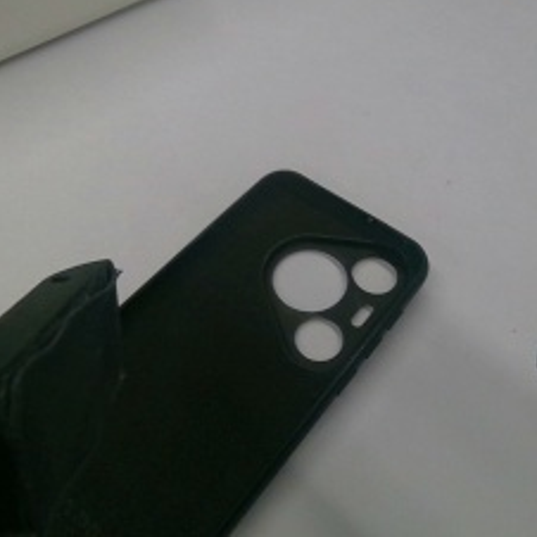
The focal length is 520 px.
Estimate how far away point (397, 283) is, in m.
0.20
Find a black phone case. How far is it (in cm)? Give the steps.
Pixel: (219, 400)
Edges: (129, 302), (301, 437)
Apparent size = sqrt((301 - 129)**2 + (437 - 302)**2) = 219 px
Real size ~ 7.9 cm
Depth = focal length * real size / apparent size = 520 * 7.9 / 219 = 18.8 cm
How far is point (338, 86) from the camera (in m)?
0.27
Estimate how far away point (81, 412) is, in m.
0.08
